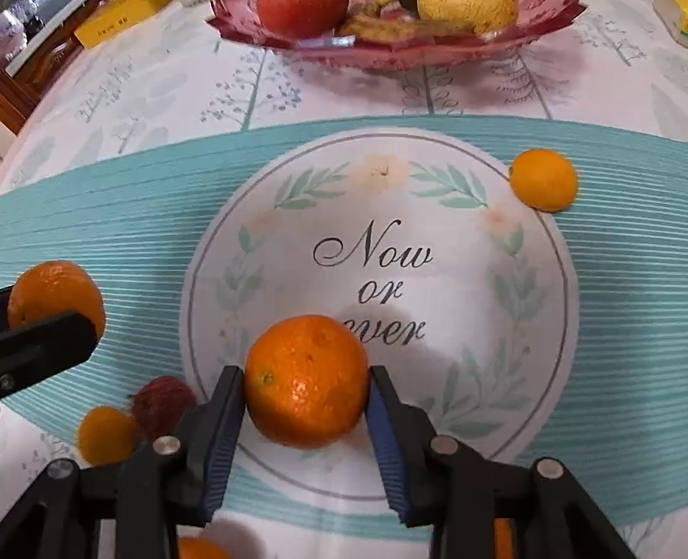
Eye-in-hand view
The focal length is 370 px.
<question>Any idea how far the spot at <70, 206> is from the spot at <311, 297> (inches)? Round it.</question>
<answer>Around 10 inches, point to point.</answer>
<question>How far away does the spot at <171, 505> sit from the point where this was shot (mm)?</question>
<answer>I'd say 61 millimetres.</answer>
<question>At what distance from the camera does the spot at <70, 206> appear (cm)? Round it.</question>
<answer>25 centimetres or so.</answer>
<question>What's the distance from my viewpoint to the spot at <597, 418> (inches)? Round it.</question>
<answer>Depth: 5 inches.</answer>
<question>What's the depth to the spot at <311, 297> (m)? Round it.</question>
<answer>0.18 metres.</answer>
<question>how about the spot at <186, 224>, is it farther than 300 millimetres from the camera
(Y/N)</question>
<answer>N.</answer>
